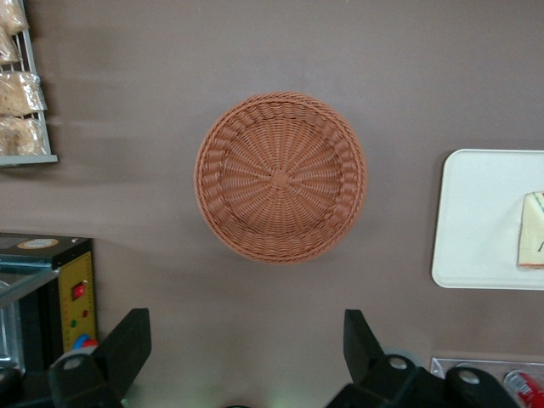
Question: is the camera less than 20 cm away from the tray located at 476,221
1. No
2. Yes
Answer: 1. No

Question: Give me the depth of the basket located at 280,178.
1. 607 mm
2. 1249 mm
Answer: 1. 607 mm

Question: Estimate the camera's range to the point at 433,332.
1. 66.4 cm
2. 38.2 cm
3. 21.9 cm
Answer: 1. 66.4 cm

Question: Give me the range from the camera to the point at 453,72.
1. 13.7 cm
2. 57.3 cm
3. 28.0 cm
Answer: 2. 57.3 cm

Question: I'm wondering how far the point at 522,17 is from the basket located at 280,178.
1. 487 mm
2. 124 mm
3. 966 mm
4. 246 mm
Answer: 1. 487 mm

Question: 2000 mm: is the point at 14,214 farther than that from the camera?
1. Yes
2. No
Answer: 2. No

